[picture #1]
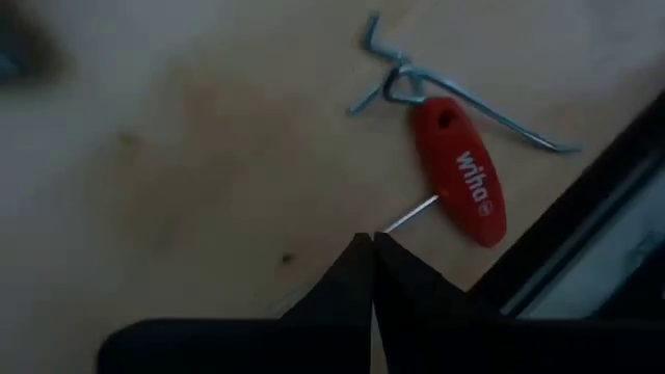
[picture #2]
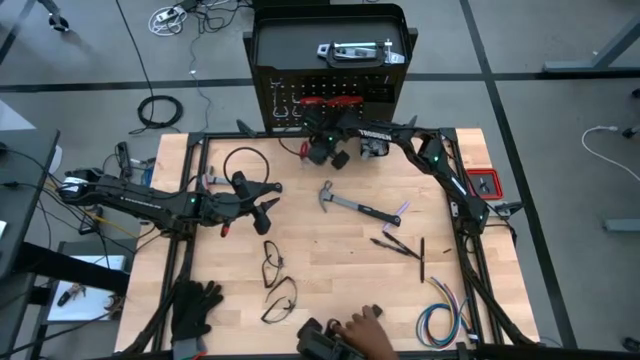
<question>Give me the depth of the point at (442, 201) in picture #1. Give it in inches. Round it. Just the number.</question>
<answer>6</answer>
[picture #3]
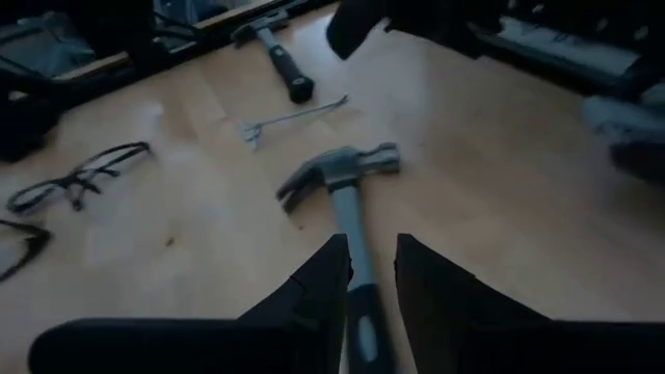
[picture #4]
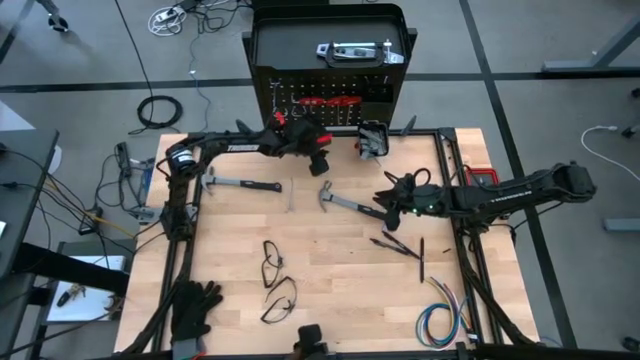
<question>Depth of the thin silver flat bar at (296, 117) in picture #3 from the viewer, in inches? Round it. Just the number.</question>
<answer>15</answer>
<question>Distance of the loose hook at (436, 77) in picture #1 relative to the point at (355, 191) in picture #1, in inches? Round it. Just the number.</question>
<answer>2</answer>
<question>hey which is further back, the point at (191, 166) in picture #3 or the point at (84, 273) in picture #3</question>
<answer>point at (191, 166) in picture #3</answer>
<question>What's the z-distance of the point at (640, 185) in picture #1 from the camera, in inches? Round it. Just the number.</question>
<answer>7</answer>
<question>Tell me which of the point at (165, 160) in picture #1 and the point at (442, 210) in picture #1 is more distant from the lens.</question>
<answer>point at (442, 210) in picture #1</answer>
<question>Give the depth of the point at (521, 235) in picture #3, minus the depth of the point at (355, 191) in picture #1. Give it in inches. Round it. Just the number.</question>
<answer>4</answer>
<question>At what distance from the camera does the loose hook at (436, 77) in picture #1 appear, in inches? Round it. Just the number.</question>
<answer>5</answer>
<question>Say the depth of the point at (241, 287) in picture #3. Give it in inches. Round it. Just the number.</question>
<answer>10</answer>
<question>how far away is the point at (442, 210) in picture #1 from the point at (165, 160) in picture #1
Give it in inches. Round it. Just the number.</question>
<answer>5</answer>
